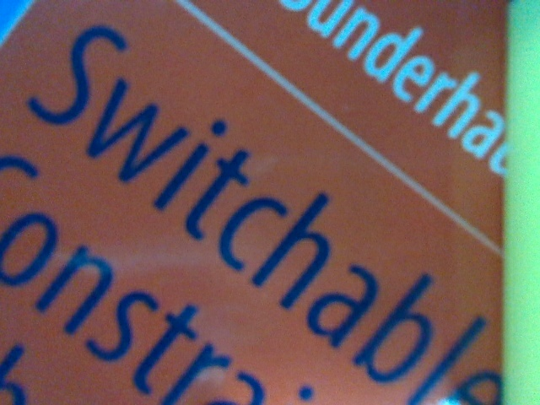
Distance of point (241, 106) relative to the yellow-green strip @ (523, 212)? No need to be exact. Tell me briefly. The real-world distance between the yellow-green strip @ (523, 212) and point (241, 106) is approximately 32 mm.
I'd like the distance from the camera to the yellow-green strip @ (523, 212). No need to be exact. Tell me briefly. The camera is separated from the yellow-green strip @ (523, 212) by 55 mm.
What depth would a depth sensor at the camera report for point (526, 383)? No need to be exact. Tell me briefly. The camera is separated from point (526, 383) by 56 mm.
